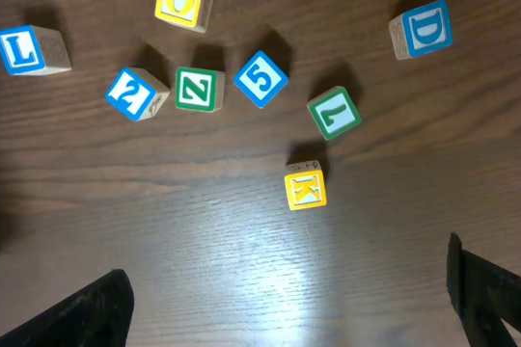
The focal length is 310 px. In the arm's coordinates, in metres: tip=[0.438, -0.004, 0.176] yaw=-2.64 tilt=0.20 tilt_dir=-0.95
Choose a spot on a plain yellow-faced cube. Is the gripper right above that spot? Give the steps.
Plain yellow-faced cube: at (305, 184)
Going straight down, the gripper lands at: (285, 166)
Error right in the image ≈ 0.016 m
Error up in the image ≈ -0.011 m
Image right, in the arm's axes = (cos(yaw), sin(yaw)) = (cos(-2.64), sin(-2.64)) = (-0.877, -0.481)
Image up, in the arm's axes = (-sin(yaw), cos(yaw)) = (0.481, -0.877)
Move = error right × image right + error up × image up = 0.016 × (-0.877, -0.481) + (-0.011) × (0.481, -0.877) = (-0.019, 0.002) m
New position = tip + move = (0.438, -0.004) + (-0.019, 0.002) = (0.419, -0.002) m
Length of the move = √((-0.019)² + 0.002²) = 0.019 m
Lined up (within 0.02 m)? 0.019 < 0.02, so yes
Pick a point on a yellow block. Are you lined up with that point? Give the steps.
Yellow block: at (182, 15)
Going straight down, the gripper lands at: (285, 166)
Error right in the image ≈ -0.072 m
Error up in the image ≈ 0.111 m
Image right, in the arm's axes = (cos(yaw), sin(yaw)) = (cos(-2.64), sin(-2.64)) = (-0.877, -0.481)
Image up, in the arm's axes = (-sin(yaw), cos(yaw)) = (0.481, -0.877)
Move = error right × image right + error up × image up = -0.072 × (-0.877, -0.481) + 0.111 × (0.481, -0.877) = (0.117, -0.063) m
New position = tip + move = (0.438, -0.004) + (0.117, -0.063) = (0.555, -0.067) m
Length of the move = √(0.117² + (-0.063)²) = 0.133 m
Lined up (within 0.02 m)? 0.133 ≥ 0.02, so no
